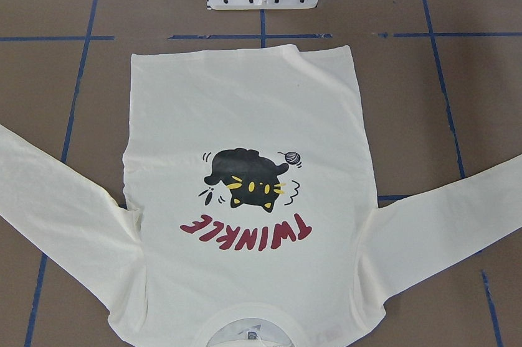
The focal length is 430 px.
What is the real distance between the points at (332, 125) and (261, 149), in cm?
16.1
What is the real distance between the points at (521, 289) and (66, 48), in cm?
105.8
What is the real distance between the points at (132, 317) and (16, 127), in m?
0.462
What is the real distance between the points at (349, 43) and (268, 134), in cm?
30.7
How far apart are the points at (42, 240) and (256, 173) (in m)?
0.406
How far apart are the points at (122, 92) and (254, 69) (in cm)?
28.7
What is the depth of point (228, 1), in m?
1.019
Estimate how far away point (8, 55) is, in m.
0.949
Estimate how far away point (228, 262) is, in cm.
78.0
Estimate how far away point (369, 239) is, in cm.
80.6
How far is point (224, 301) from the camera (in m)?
0.752
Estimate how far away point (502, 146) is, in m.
0.914
